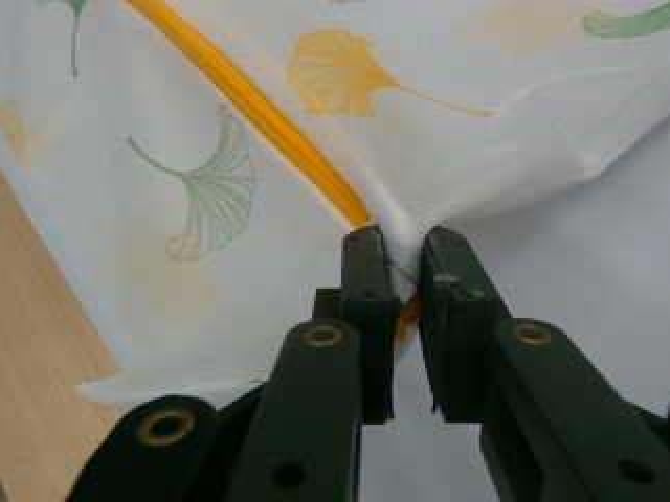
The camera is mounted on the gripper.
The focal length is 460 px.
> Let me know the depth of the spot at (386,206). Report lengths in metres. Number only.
0.113
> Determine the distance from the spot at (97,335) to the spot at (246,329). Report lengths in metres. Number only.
0.075
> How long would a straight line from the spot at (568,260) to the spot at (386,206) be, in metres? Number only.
0.070
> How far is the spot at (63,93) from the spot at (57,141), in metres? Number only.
0.026
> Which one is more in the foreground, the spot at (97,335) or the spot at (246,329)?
spot at (246,329)
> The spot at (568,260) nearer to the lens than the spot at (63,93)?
Yes.
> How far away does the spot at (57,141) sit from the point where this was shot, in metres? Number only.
0.232
